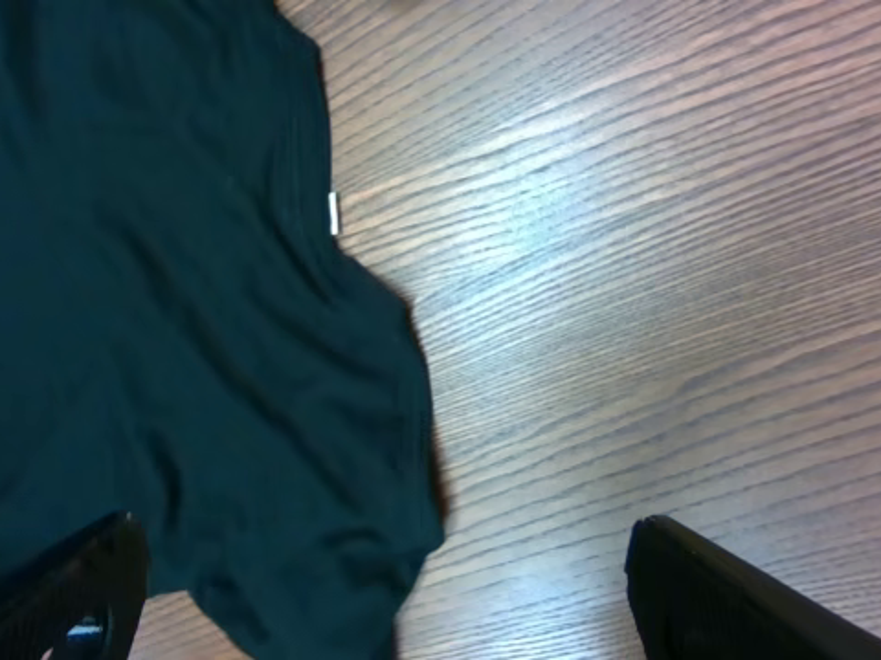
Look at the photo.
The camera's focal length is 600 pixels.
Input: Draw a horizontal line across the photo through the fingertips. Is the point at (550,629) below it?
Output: yes
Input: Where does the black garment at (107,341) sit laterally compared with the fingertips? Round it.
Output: left: 20 centimeters
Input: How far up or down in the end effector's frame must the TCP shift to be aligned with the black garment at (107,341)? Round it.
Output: down: 12 centimeters
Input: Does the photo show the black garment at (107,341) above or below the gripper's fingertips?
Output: above
